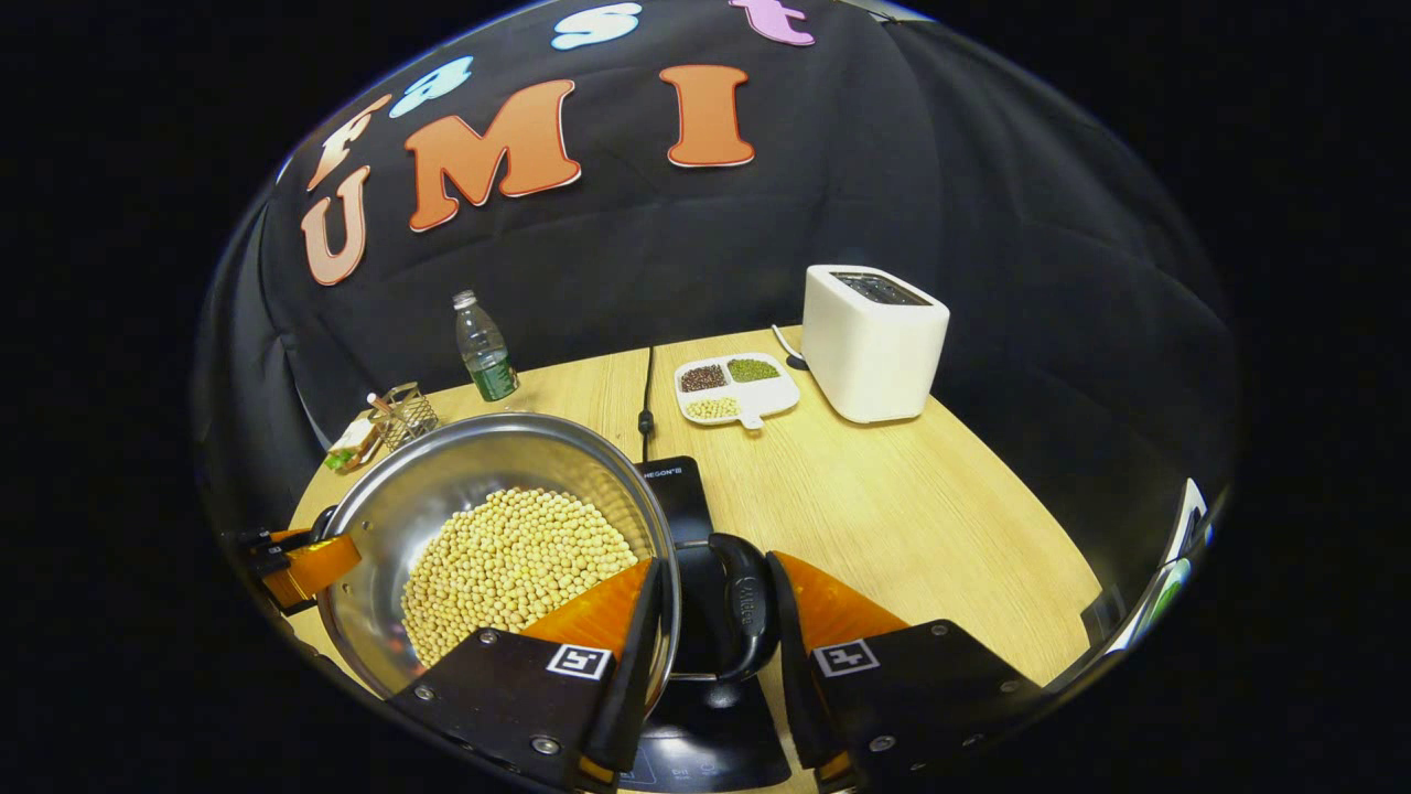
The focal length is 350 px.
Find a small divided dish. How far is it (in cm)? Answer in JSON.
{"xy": [766, 395], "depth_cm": 46.5}
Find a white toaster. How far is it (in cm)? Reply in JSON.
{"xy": [874, 321], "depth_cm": 31.6}
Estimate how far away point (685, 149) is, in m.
0.482
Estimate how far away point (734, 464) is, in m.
0.380
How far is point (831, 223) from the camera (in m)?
0.622
